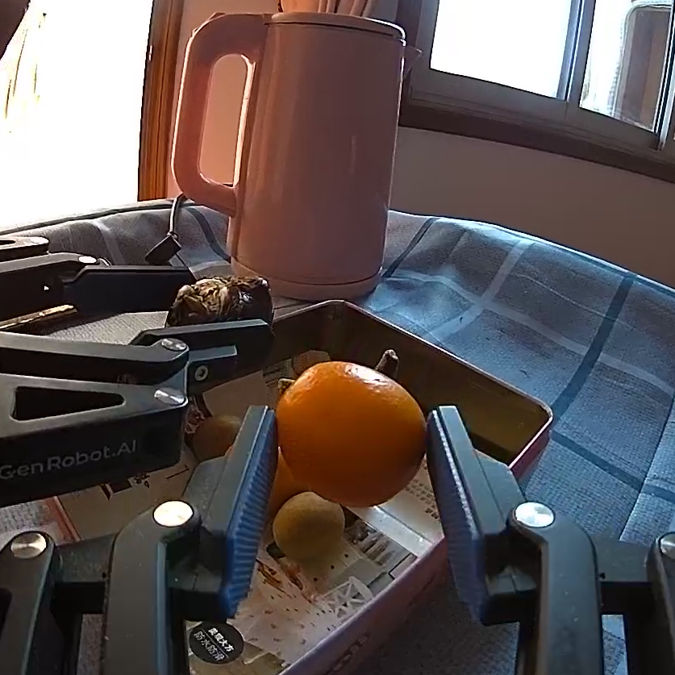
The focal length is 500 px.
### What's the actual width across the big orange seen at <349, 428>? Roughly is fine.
4 centimeters

